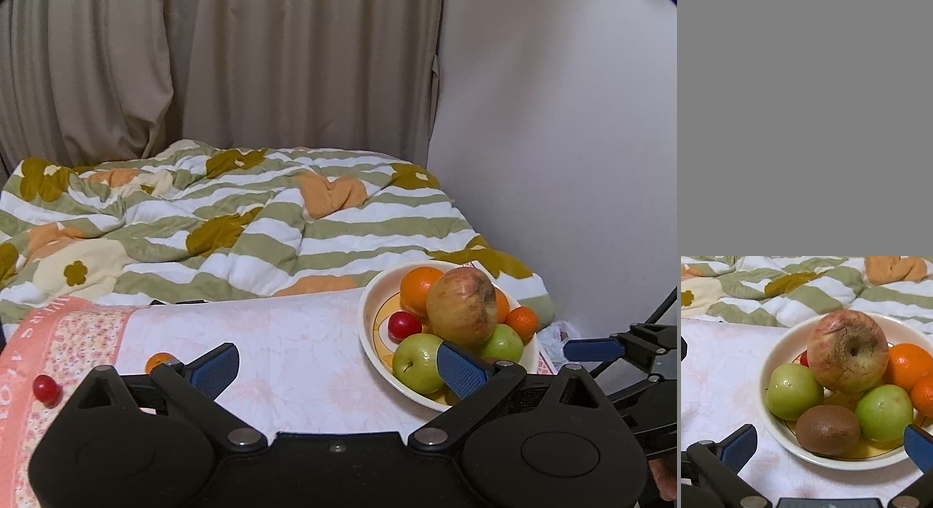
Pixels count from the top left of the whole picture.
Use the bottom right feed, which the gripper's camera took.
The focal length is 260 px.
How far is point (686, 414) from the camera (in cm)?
27.3
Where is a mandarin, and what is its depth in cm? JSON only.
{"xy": [930, 395], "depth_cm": 20.9}
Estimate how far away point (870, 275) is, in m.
0.77
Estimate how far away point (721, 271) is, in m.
0.92
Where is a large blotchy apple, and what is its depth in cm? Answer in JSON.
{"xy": [848, 351], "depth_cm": 20.4}
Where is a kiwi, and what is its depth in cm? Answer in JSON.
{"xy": [828, 429], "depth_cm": 19.0}
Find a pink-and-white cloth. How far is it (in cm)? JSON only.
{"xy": [686, 396], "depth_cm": 29.1}
